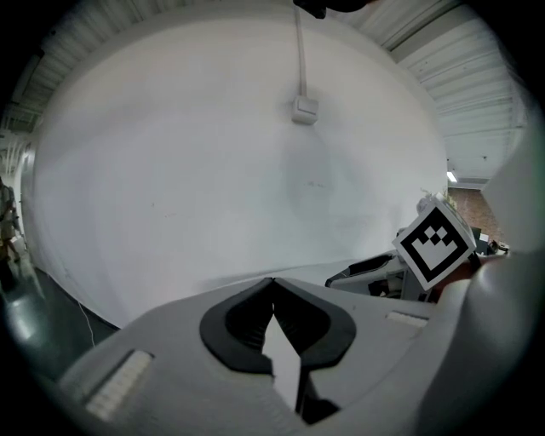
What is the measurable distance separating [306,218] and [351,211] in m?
0.21

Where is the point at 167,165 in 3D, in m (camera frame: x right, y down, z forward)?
(-0.364, -0.179, 0.354)

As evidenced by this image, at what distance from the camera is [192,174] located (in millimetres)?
375

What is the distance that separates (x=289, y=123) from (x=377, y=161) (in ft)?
1.49

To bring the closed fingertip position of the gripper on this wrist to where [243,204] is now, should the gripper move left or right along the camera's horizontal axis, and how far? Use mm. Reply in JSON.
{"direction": "left", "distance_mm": 104}

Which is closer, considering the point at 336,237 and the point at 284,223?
the point at 284,223

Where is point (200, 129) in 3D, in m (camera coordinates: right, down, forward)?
(-0.245, -0.299, 0.355)

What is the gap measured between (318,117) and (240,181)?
1.161 ft

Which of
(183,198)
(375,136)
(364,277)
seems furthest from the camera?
(375,136)

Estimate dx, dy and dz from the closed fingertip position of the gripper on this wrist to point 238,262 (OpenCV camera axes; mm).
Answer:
(-129, 113, 332)

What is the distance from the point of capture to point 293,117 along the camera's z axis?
0.38 metres

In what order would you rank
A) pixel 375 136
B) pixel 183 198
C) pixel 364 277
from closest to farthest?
1. pixel 364 277
2. pixel 183 198
3. pixel 375 136

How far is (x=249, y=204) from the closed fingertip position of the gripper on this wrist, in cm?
33.5

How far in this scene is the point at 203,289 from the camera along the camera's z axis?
430 millimetres

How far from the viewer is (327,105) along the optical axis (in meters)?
0.41

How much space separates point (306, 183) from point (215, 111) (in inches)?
16.35

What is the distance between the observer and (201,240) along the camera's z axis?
41.1 cm

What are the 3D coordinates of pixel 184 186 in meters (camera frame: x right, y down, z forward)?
(-0.295, -0.104, 0.376)

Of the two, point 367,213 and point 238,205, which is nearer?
point 238,205

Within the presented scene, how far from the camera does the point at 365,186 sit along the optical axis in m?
0.49

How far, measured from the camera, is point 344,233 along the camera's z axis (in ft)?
1.65

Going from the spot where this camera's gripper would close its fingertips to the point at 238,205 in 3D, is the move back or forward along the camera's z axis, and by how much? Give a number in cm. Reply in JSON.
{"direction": "forward", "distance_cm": 30.5}

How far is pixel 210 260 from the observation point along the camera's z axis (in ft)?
1.39

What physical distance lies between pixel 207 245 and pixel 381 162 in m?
0.85

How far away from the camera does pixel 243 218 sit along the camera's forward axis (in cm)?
42.4

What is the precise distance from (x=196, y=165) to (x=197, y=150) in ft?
0.17

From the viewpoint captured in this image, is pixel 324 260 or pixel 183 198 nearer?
pixel 183 198
